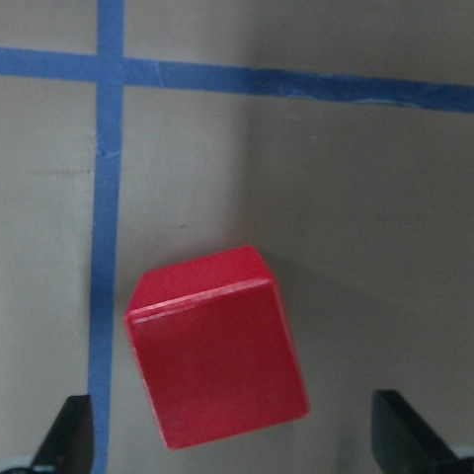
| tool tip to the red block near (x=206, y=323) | 38 mm |
